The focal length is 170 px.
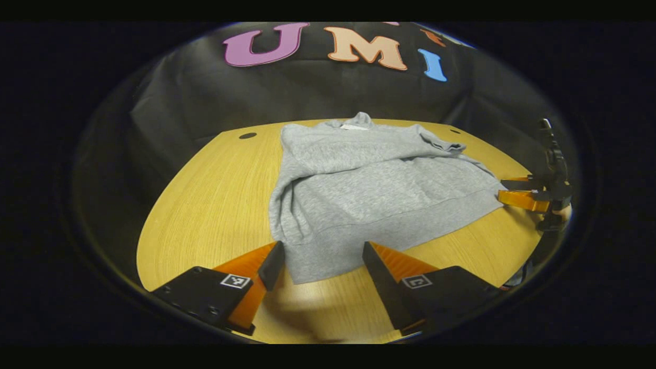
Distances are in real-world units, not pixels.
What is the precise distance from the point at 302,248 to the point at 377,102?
678 mm

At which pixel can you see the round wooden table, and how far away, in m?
(210, 204), 0.190 m

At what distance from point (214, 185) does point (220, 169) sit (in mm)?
55

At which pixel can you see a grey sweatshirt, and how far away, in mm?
(368, 188), 197 mm

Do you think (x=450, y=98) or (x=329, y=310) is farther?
(x=450, y=98)

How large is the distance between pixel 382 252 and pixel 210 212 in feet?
0.670

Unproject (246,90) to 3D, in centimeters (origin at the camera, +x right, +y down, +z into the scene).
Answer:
(-31.6, -41.5, 50.0)

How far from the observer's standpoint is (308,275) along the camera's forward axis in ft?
0.394

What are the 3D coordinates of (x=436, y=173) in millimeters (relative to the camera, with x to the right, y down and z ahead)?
(169, -19, 224)

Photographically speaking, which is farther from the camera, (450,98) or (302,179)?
(450,98)

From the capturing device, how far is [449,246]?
0.132m

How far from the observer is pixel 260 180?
237 millimetres

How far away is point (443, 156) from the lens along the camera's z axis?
0.278m

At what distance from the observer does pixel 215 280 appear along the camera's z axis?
0.181 ft

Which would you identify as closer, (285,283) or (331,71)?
(285,283)

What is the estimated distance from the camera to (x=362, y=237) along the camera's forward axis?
14.6 centimetres

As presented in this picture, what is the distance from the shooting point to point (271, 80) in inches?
20.03

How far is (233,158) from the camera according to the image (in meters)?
0.308

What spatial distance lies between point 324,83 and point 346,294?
69.6 centimetres
